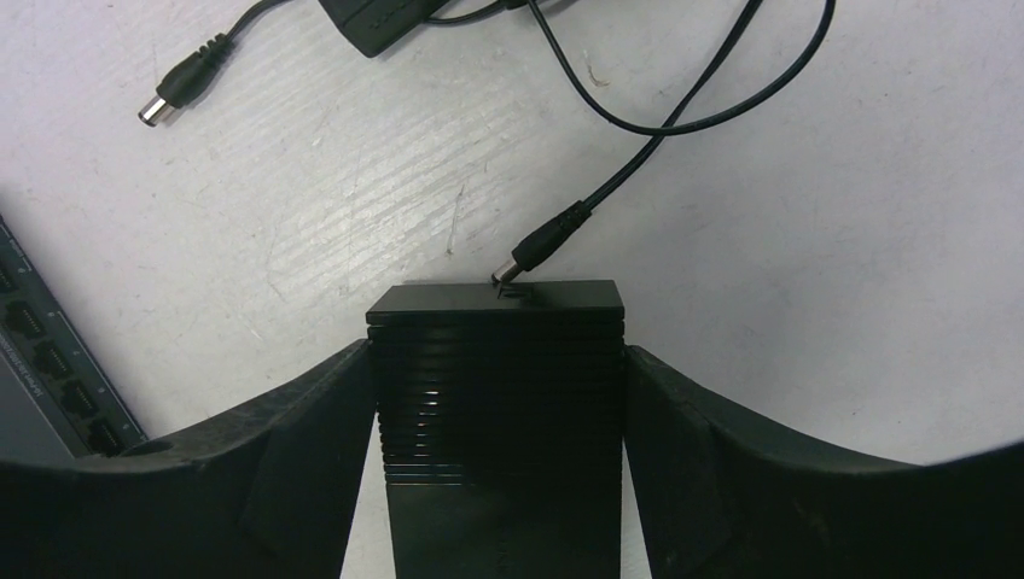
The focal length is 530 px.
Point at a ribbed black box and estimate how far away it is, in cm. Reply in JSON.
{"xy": [499, 362], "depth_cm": 13.2}
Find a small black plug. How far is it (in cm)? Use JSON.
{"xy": [190, 77], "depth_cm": 15.0}
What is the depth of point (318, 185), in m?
0.160
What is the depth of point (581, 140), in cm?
15.2
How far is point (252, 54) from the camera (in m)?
0.153
